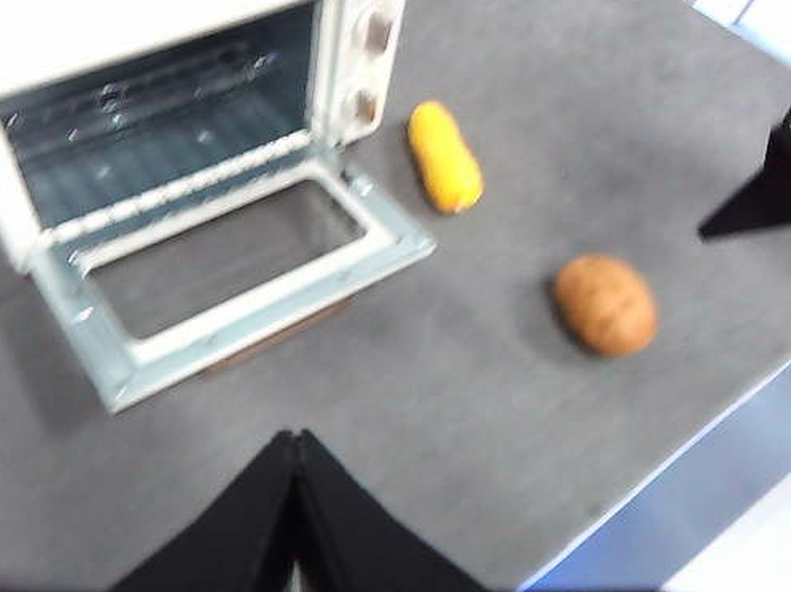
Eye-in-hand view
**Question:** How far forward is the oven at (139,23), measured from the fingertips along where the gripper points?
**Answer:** About 41.2 cm.

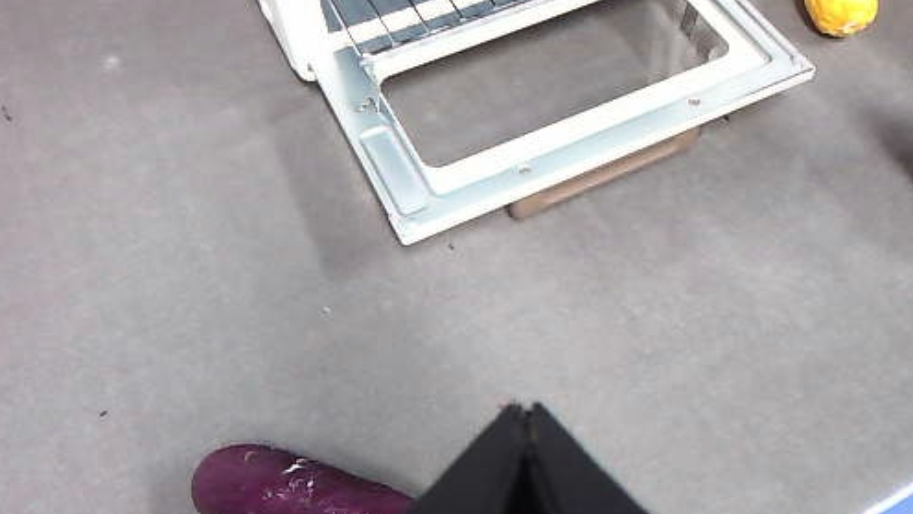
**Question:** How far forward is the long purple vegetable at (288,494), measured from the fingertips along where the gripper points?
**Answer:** About 23.4 cm.

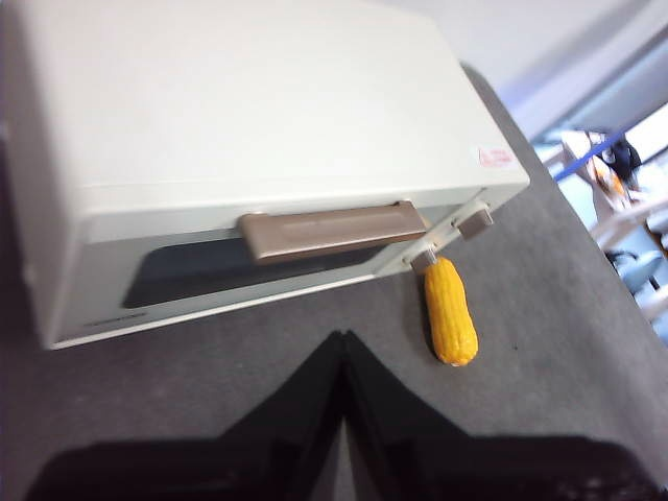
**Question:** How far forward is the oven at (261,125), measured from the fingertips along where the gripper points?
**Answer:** About 18.4 cm.

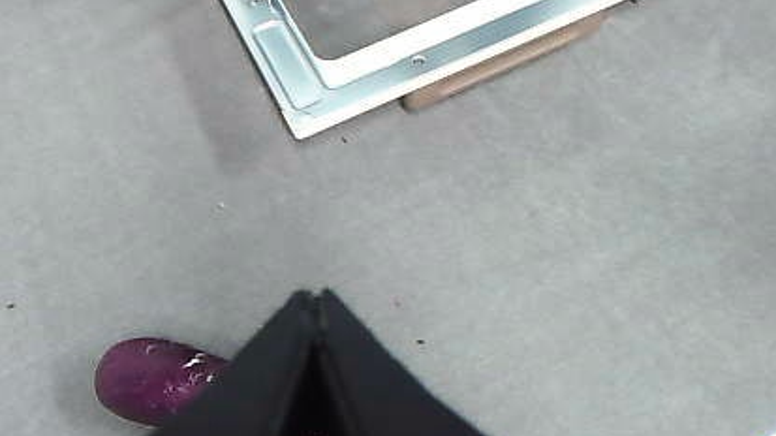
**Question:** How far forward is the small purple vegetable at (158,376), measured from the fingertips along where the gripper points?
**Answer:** About 25.0 cm.

